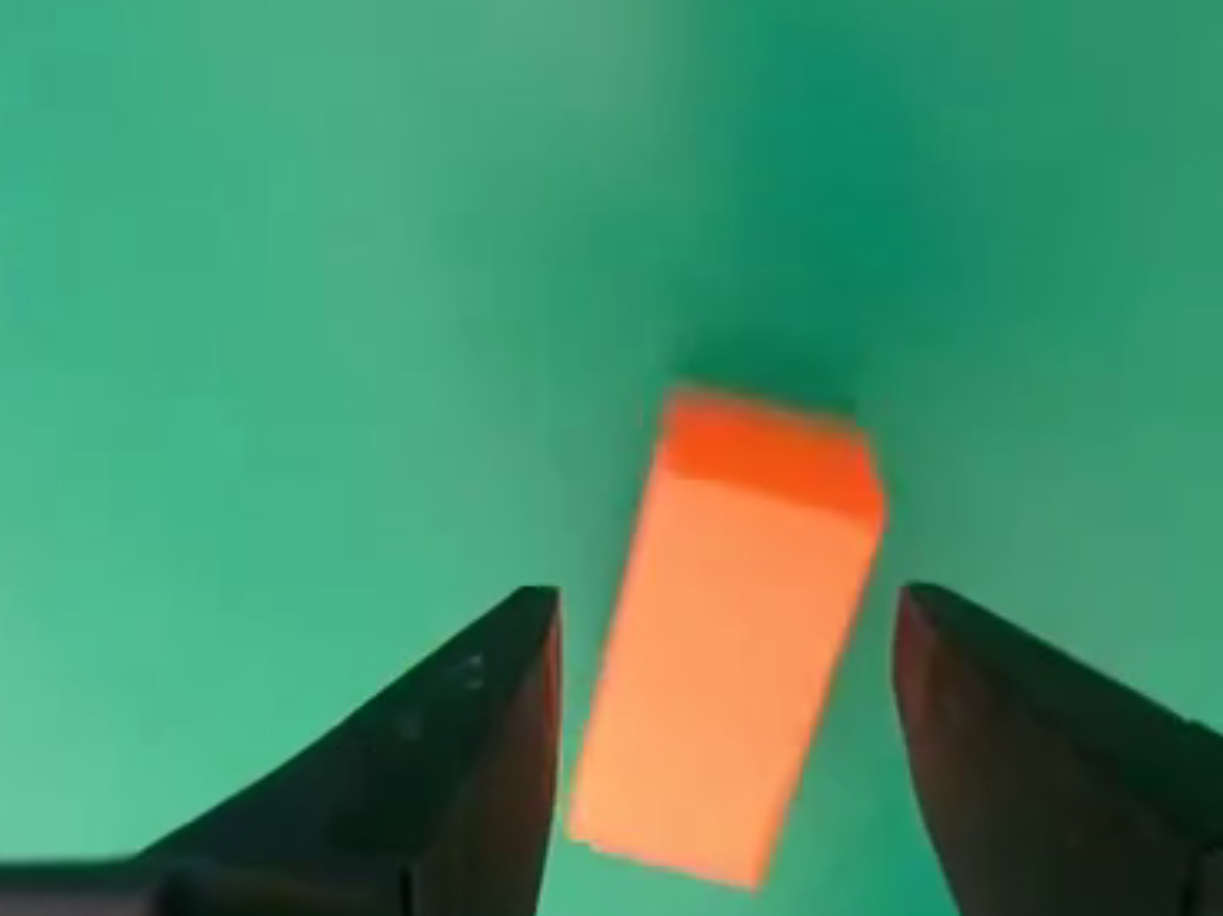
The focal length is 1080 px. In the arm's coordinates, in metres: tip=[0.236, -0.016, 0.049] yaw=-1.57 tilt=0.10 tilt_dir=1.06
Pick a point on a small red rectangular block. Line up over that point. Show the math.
Small red rectangular block: pixel (724, 634)
Spot straight below the gripper: (751, 572)
Offset right in the image ≈ -0.003 m
Offset up in the image ≈ -0.009 m
Image right, in the arm's axes = (cos(yaw), sin(yaw)) = (cos(-1.57), sin(-1.57)) = (0.001, -1.000)
Image up, in the arm's axes = (-sin(yaw), cos(yaw)) = (1.000, 0.001)
Move = offset right × image right + offset up × image up = -0.003 × (0.001, -1.000) + (-0.009) × (1.000, 0.001) = (-0.009, 0.003) m
Target = tip + move = (0.236, -0.016) + (-0.009, 0.003) = (0.227, -0.013) m
Distance to move = √((-0.009)² + 0.003²) = 0.009 m
Already lined up (within 0.02 m)? 0.009 < 0.02, so yes
